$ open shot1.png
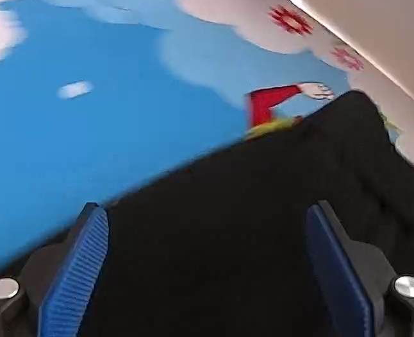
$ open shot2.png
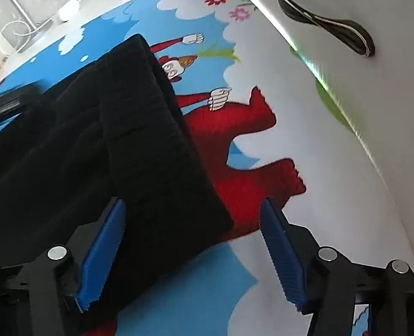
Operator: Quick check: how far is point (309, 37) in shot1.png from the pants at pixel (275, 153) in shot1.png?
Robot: 7.4in
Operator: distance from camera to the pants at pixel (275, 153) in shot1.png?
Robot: 7.1in
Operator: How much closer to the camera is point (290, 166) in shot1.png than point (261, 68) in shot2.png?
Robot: 1.1in
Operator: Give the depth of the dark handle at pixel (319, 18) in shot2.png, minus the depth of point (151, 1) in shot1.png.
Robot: -7.9in
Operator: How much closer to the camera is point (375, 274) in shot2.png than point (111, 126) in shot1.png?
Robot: 6.2in
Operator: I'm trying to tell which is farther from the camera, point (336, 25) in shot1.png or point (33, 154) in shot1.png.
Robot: point (336, 25) in shot1.png
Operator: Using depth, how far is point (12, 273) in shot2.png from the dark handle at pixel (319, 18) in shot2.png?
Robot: 7.3in
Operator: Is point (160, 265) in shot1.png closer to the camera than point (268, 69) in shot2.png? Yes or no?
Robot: yes
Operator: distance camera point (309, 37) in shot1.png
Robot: 12.8in
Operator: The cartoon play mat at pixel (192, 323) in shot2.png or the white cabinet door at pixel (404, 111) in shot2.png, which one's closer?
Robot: the white cabinet door
